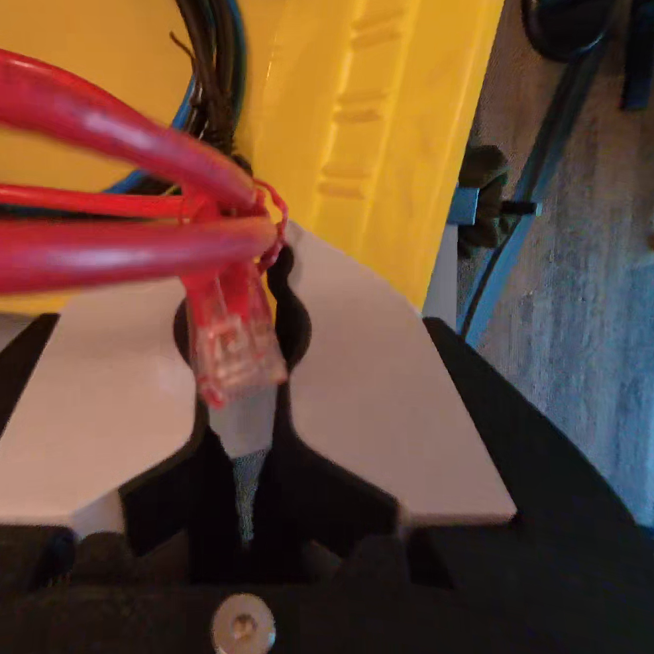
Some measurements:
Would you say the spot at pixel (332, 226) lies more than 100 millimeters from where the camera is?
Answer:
Yes.
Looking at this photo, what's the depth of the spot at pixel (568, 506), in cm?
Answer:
7.4 centimeters.
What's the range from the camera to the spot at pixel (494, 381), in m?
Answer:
0.089 meters.
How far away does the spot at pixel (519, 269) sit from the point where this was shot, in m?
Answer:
1.366 meters.
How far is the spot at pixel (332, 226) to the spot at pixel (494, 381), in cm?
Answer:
9.3 centimeters.
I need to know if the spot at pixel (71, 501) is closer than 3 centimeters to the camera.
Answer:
No.
